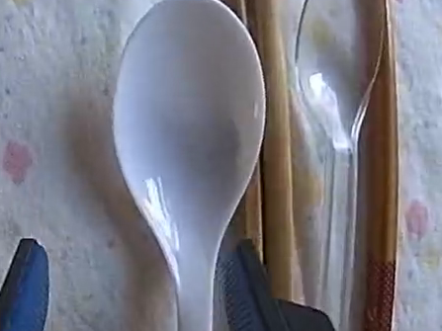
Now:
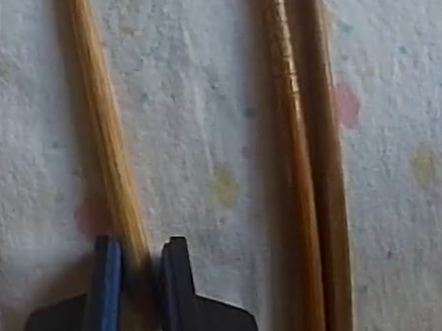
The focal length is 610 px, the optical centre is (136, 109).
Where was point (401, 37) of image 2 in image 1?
out of view
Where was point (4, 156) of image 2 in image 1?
out of view
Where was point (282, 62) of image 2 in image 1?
out of view
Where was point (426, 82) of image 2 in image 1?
out of view
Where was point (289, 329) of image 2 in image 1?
out of view
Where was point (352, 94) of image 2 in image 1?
out of view
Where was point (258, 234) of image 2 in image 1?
out of view
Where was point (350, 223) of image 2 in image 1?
out of view
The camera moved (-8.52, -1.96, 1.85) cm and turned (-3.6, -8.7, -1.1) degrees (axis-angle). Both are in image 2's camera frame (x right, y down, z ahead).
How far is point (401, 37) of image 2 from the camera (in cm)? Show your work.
Match in image 1: out of view, so can't triangulate
Depth by eye ≈ 13.4 cm
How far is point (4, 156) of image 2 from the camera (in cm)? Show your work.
Match in image 1: out of view, so can't triangulate
Depth by eye ≈ 13.0 cm
